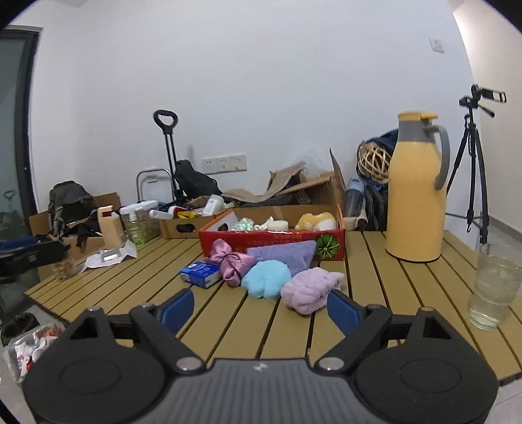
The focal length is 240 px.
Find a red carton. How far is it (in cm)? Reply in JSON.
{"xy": [330, 240], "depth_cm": 48.0}
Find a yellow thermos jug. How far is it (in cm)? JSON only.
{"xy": [417, 174], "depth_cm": 38.8}
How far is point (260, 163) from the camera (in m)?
1.229
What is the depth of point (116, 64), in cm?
116.7
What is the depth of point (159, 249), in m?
0.677
